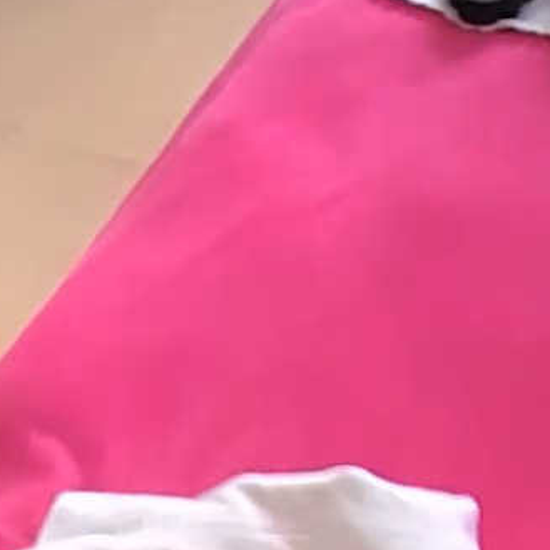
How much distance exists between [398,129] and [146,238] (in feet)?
0.518

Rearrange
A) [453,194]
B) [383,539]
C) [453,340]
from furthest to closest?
[453,194]
[453,340]
[383,539]

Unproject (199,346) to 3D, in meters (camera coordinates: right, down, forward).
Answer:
(-0.038, 0.037, 0.505)

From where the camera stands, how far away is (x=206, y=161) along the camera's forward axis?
587 mm

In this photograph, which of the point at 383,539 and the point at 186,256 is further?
the point at 186,256

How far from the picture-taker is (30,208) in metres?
1.459

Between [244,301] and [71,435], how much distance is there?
0.359 feet

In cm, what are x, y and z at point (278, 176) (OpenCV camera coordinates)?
(0.2, -5.6, 55.0)

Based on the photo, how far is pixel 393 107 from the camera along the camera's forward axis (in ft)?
1.851

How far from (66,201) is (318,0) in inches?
34.50

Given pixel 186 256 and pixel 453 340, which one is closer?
pixel 453 340

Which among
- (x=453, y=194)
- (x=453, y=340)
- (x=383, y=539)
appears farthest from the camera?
(x=453, y=194)

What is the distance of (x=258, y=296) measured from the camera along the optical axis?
1.683ft

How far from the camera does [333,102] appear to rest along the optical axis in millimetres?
565

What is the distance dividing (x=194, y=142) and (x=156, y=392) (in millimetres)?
181

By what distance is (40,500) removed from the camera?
0.477m

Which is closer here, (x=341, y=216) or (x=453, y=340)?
(x=453, y=340)

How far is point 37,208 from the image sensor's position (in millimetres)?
1469

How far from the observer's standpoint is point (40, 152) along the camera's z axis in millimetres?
1430

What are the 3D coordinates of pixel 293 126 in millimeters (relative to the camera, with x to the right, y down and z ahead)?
(11, -87, 569)

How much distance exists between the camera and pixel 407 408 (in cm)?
45.7

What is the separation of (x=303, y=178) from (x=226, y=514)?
21.8 centimetres

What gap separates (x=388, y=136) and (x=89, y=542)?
278 millimetres
